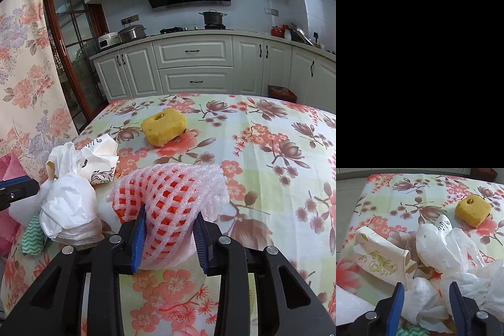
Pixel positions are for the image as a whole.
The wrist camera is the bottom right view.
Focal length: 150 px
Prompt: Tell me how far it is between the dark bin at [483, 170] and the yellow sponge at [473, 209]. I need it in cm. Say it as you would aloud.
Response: One hundred thirty-eight centimetres

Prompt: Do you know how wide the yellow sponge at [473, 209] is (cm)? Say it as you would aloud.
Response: Six centimetres

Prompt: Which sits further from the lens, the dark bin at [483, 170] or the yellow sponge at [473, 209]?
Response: The dark bin

